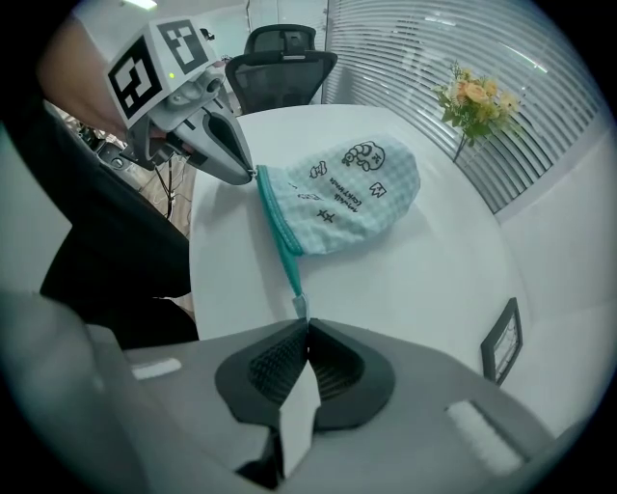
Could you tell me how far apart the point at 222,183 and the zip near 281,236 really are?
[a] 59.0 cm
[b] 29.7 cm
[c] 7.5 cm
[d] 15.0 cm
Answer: d
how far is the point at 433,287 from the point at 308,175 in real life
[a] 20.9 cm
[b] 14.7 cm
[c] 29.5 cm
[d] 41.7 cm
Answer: a
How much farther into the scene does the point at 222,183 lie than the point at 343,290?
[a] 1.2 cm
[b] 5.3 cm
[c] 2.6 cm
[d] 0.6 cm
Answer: b
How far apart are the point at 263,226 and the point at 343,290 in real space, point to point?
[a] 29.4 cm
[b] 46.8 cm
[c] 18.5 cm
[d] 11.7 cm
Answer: d
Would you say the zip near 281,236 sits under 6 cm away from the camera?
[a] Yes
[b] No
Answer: b
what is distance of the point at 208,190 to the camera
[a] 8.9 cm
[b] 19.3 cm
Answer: b
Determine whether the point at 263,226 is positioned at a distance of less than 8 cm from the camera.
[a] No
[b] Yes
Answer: a
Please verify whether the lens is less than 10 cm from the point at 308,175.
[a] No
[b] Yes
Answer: a
